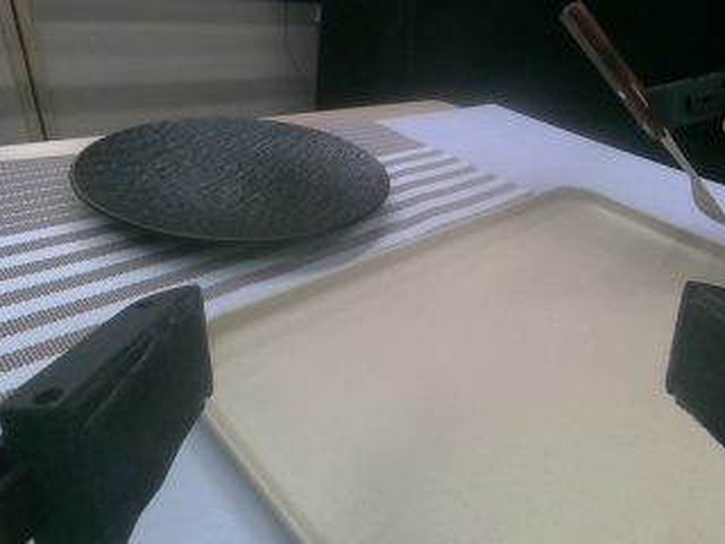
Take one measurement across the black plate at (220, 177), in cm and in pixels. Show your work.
True span: about 20.4 cm
Edges: (71, 180), (388, 180)
Apparent span = 388 - 71 = 317 px
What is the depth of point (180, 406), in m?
0.078
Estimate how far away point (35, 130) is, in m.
1.277
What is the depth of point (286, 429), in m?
0.193
